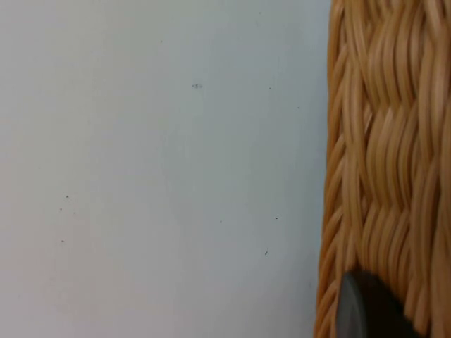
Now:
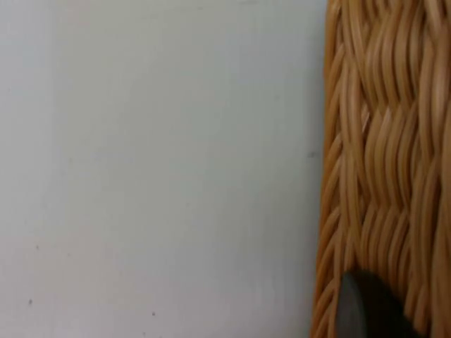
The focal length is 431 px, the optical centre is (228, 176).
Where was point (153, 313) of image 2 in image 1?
[69, 198]
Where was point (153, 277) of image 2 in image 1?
[67, 172]
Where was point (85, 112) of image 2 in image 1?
[2, 53]
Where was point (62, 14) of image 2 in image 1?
out of view
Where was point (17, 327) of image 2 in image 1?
out of view
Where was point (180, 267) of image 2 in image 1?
[88, 166]
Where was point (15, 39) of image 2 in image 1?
out of view
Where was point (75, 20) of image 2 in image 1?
out of view
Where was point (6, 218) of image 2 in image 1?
out of view
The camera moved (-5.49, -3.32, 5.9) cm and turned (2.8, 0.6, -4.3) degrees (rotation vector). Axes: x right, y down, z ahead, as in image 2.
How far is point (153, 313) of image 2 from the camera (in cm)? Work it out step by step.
Same point in image 1: (69, 198)
Lens distortion: small
Without the rotation = (69, 198) rotated by (-2.8, -0.6, 4.3) degrees = (61, 207)
Shift in y = 207 - 313 = -106 px
Pixels from centre = 207 - 176 = 31 px
Depth = (focal length * move down - pixels from centre * move ahead) / shift = (431 * (-3.32) - 31 * 5.9) / (-106) = (-1430.92 - 182.9) / (-106) = -1613.82 / (-106) = 15.2 cm
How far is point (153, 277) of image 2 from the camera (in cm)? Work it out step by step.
Same point in image 1: (67, 172)
Lens distortion: small
Without the rotation = (67, 172) rotated by (-2.8, -0.6, 4.3) degrees = (62, 181)
Shift in y = 181 - 277 = -96 px
Pixels from centre = 181 - 176 = 5 px
Depth = (focal length * move down - pixels from centre * move ahead) / shift = (431 * (-3.32) - 5 * 5.9) / (-96) = (-1430.92 - 29.5) / (-96) = -1460.42 / (-96) = 15.2 cm
